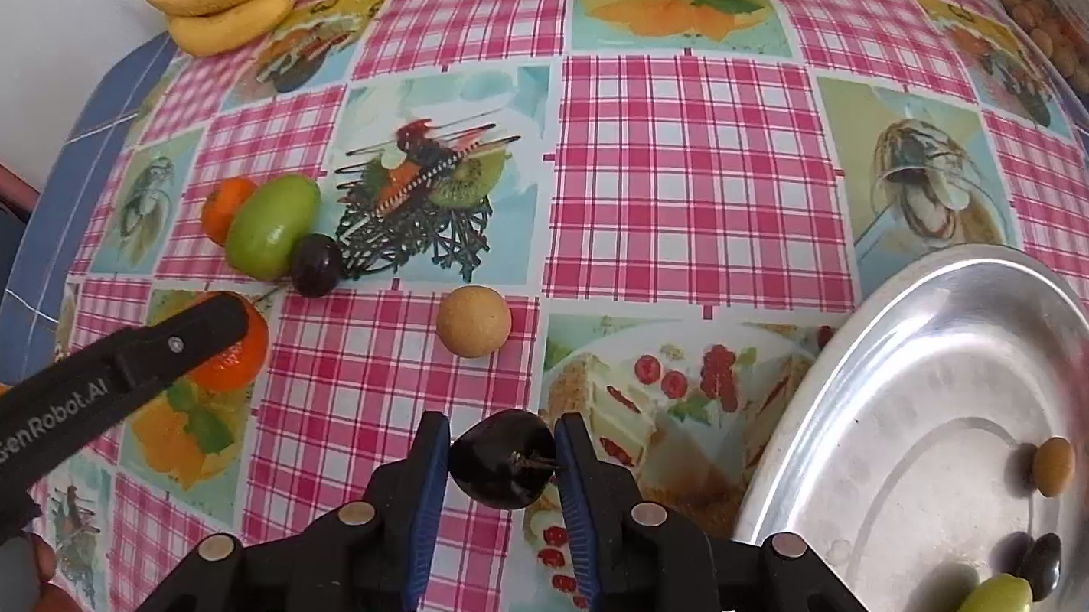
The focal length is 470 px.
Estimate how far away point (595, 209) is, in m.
0.18
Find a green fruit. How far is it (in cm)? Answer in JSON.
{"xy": [281, 213], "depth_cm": 19.3}
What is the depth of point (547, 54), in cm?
21.4
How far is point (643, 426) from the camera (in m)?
0.15
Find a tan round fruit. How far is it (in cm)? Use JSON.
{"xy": [472, 316], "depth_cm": 15.9}
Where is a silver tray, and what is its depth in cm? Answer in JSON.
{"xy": [876, 509], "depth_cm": 11.5}
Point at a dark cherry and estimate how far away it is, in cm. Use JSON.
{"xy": [502, 461], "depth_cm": 10.9}
